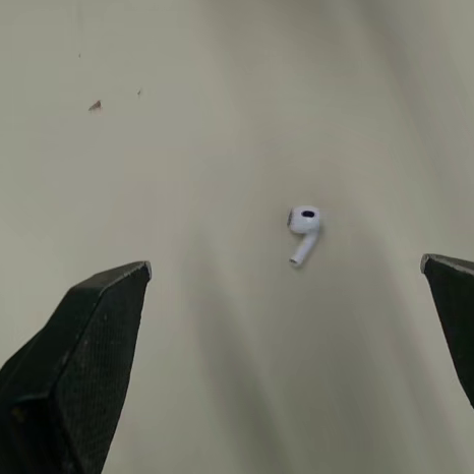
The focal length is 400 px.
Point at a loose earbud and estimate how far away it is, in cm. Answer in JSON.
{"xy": [303, 230], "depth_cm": 18.3}
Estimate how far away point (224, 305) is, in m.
0.18
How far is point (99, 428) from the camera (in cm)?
6.8
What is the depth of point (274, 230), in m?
0.18
